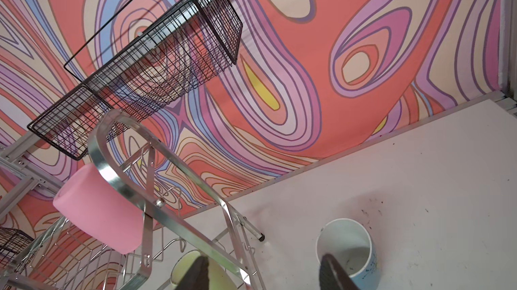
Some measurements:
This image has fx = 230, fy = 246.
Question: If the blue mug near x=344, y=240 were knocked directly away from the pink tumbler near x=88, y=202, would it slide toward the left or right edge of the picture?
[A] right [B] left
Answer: [A]

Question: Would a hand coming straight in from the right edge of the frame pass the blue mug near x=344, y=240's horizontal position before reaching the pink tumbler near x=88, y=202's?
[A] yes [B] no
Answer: [A]

